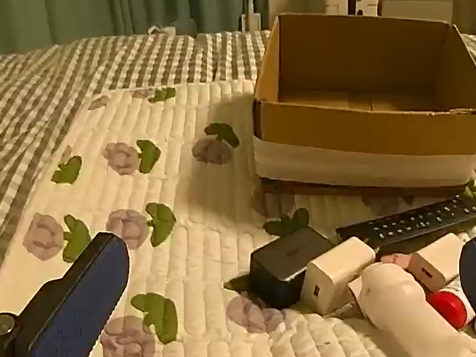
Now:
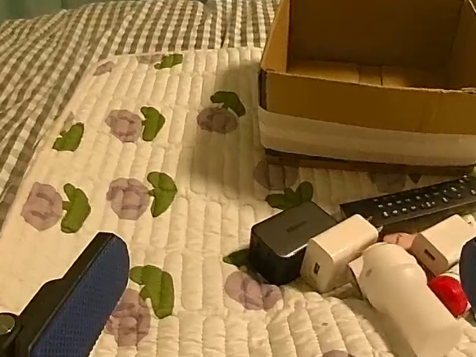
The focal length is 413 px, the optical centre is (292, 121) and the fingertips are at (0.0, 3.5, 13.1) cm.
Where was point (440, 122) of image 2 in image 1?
[430, 144]
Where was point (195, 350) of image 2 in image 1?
out of view
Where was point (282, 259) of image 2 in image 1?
[283, 283]
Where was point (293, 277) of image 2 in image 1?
[294, 300]
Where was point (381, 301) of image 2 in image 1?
[382, 319]
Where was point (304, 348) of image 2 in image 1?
out of view
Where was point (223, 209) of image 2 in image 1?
[222, 238]
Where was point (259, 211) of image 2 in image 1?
[257, 238]
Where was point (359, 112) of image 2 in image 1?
[351, 137]
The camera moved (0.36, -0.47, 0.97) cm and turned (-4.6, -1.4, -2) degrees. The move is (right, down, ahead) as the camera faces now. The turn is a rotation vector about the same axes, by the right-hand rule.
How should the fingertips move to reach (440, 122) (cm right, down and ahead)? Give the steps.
Same point in image 1: (430, 144)
Lens distortion: small
With the camera's turn undone = (430, 144) rotated by (4.6, 1.4, 2) degrees = (441, 116)
Shift in y = 116 - 122 = -6 px, too small to triangulate
Depth: about 34.0 cm
Right of the camera: about 12.8 cm
Down from the camera: about 0.1 cm
From the fingertips = (right, down, depth) - fingertips = (12.8, 0.1, 34.0) - (0.0, 3.5, 13.1) = (12.8, -3.4, 20.9) cm
Between the fingers? no
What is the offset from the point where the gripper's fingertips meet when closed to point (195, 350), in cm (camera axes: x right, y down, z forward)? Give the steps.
Same point in image 1: out of view, so can't triangulate
Depth: about 23.1 cm
Right of the camera: about -6.2 cm
Down from the camera: about 14.7 cm
From the fingertips = (right, down, depth) - fingertips = (-6.2, 14.7, 23.1) - (0.0, 3.5, 13.1) = (-6.2, 11.2, 10.0) cm
Between the fingers? no
